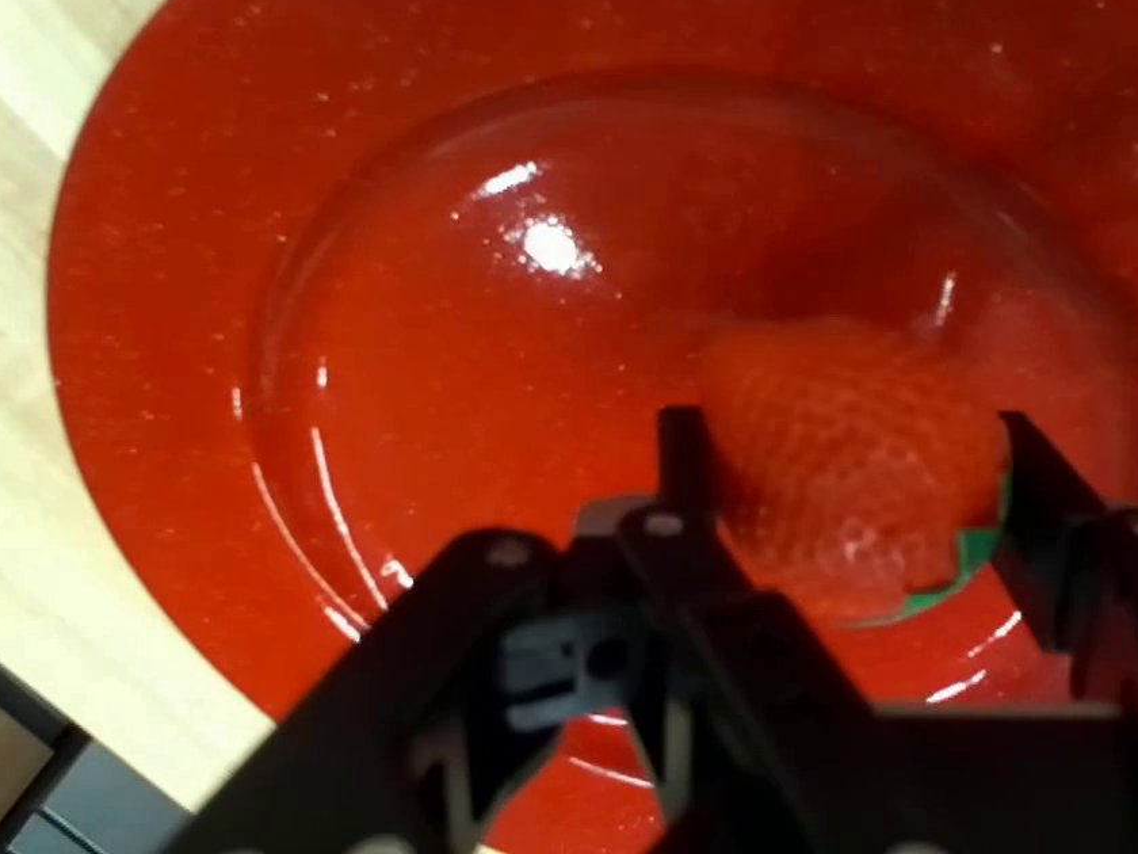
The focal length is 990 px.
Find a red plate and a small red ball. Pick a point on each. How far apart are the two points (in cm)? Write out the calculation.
Red plate: pixel (180, 285), depth ~ 19.4 cm
Small red ball: pixel (850, 481), depth ~ 14.2 cm
Offset across the image ~ 12.5 cm
Depth offset = 19.4 - 14.2 = 5.2 cm
Straight-line distance = sqrt(offset across the image**2 + depth offset**2) = sqrt(12.5**2 + 5.2**2) = 13.5 cm
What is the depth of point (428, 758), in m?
0.088
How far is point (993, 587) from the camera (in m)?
0.216
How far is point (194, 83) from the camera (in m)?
0.164
